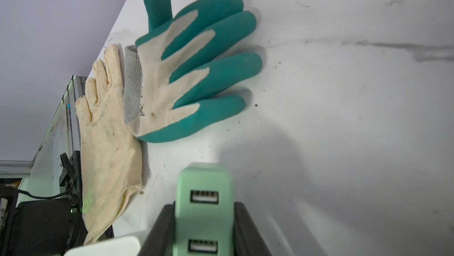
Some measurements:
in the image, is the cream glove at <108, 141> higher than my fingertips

yes

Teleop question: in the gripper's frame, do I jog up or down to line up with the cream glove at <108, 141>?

down

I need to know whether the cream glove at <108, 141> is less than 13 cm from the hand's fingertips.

no

